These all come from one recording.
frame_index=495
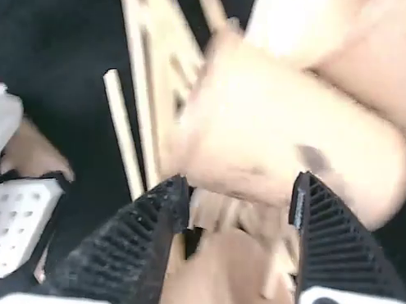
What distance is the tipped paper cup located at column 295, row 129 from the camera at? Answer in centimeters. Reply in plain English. 13.0cm, roughly.
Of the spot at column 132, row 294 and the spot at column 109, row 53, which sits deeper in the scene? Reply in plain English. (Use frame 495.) The spot at column 109, row 53 lies farther out.
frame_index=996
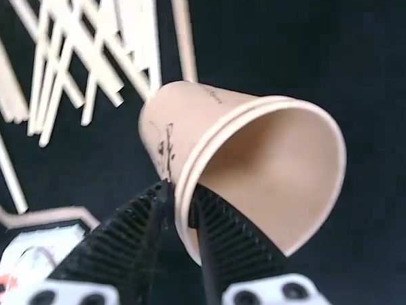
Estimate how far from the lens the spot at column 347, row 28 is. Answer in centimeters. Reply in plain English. Somewhere near 22.6cm.
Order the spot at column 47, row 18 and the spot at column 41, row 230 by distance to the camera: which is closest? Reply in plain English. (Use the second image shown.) The spot at column 47, row 18 is nearer.
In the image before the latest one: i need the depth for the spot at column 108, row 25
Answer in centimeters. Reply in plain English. About 20.6cm.
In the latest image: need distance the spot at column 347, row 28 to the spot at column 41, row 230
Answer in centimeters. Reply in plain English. 28.5cm
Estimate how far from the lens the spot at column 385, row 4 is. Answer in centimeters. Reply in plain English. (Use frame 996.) Its depth is about 22.3cm.
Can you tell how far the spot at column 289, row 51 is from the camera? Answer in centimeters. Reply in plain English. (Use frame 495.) Around 20.2cm.
